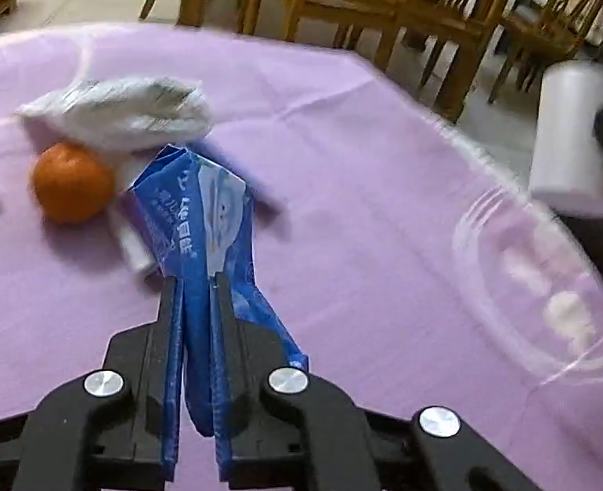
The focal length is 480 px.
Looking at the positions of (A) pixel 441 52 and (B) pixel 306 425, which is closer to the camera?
(B) pixel 306 425

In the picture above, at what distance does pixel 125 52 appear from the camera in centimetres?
32.3

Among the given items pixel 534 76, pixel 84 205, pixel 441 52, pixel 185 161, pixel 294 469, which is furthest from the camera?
pixel 534 76

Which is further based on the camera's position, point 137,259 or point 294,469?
point 137,259

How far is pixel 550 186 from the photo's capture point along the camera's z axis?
6.10 inches

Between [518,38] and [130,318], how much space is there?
2780 millimetres

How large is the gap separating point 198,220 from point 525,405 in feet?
0.641

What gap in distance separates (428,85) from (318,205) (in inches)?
92.71

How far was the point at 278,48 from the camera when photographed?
0.382m

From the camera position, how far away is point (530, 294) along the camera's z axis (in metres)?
0.275

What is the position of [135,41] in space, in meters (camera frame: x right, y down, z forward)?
(-0.126, -0.159, 0.337)

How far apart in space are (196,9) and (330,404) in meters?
2.066

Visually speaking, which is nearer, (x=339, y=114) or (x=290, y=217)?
(x=290, y=217)

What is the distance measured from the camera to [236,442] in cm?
7.4

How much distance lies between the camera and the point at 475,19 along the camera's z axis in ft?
6.216

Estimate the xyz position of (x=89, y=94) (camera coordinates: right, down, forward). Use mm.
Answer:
(-99, -70, 205)

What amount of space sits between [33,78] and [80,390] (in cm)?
27.9

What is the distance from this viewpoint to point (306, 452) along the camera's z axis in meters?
0.071

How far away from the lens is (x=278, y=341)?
0.326 feet

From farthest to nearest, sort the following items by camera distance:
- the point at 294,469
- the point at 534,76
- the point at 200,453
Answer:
1. the point at 534,76
2. the point at 200,453
3. the point at 294,469

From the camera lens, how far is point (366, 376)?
21.1 centimetres

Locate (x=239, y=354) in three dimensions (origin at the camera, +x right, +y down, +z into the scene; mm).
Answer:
(-11, 21, 91)

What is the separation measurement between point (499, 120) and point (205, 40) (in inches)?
95.77
